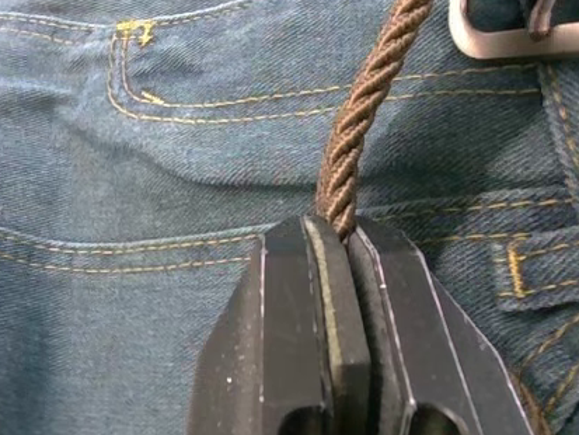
the silver rectangular buckle @ (569,11) distance from the spot at pixel (408,278) = 6.0cm
relative depth the spot at pixel (184,205) wrt the dark-brown braided belt @ (387,47) = 4.1cm
measured depth of the spot at pixel (349,153) = 8.7cm
